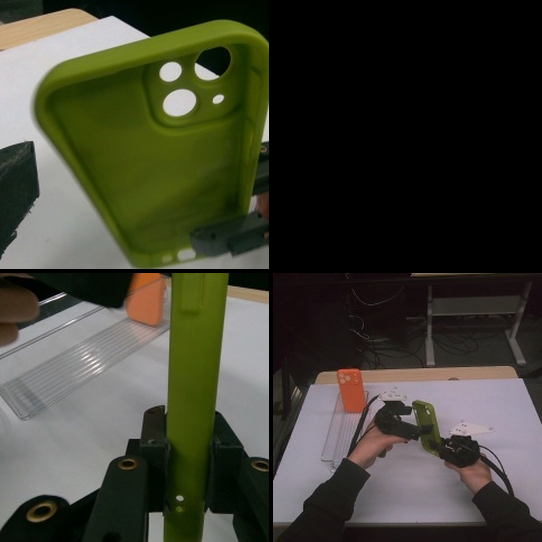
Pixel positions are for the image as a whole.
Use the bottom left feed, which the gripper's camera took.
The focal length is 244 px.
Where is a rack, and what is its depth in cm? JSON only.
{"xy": [71, 357], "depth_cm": 34.2}
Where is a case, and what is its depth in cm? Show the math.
Pixel: (196, 374)
Edge pixels: (168, 406), (214, 408)
Size in pixels = sqrt((214 - 168)**2 + (408 - 406)**2) = 46 px
True size ~ 1.4 cm
Depth = focal length * true size / size in pixels = 244 * 1.4 / 46 = 7.4 cm
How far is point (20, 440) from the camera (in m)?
0.243
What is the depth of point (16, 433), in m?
0.251
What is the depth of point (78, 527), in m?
0.062
